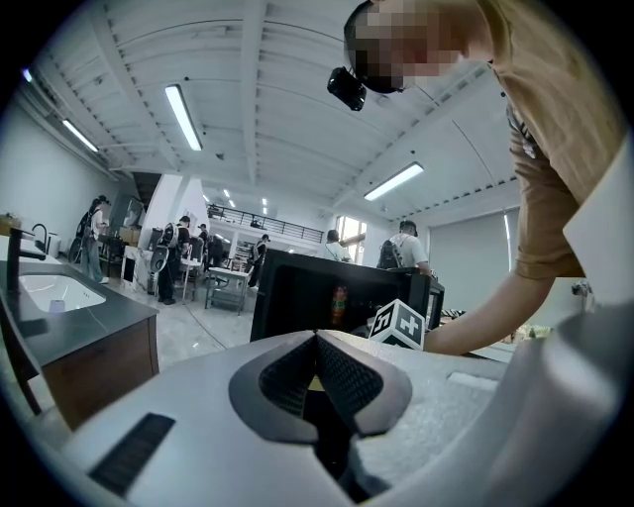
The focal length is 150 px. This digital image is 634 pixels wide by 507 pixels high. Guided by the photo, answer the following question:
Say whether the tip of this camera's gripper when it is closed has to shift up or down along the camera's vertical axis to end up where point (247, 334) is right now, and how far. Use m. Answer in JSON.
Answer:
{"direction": "down", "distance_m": 1.106}

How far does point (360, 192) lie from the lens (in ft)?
10.046

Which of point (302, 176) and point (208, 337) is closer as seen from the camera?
point (208, 337)

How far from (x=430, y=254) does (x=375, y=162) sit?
2550mm

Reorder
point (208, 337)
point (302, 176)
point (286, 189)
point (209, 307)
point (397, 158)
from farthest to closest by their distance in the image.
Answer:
point (286, 189) > point (302, 176) > point (209, 307) > point (397, 158) > point (208, 337)

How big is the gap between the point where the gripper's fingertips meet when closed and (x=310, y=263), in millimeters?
243

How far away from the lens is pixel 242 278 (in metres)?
2.724

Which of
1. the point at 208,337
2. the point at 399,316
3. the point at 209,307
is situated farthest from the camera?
the point at 209,307

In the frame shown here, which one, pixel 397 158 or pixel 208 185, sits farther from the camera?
pixel 208 185

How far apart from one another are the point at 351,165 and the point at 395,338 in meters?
2.764

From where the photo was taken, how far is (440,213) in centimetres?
273.3

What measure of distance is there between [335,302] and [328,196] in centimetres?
337.0

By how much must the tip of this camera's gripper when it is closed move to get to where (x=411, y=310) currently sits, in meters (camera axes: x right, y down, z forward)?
(0.149, 0.038, 0.103)

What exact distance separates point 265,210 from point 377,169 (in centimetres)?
329.1

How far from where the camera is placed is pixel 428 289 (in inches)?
11.72

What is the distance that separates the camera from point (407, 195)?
274.0cm

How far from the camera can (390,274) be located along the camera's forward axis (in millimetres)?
353

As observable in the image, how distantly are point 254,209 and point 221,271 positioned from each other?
8.113ft

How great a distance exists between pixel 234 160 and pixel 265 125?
1.254m

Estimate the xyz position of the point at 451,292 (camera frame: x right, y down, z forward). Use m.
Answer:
(2.901, 0.810, 2.511)

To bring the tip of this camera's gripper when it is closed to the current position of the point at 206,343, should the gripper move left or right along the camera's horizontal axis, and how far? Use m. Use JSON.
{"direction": "left", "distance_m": 1.325}

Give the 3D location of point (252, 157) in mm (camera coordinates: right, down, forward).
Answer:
(-1123, -1718, 2260)

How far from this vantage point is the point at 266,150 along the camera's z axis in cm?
220.6

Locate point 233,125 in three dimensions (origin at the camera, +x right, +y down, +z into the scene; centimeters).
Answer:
(-124.6, -196.8, 166.9)

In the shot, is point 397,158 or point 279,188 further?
point 279,188

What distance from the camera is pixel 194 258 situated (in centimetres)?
269.3

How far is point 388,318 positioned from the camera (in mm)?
207
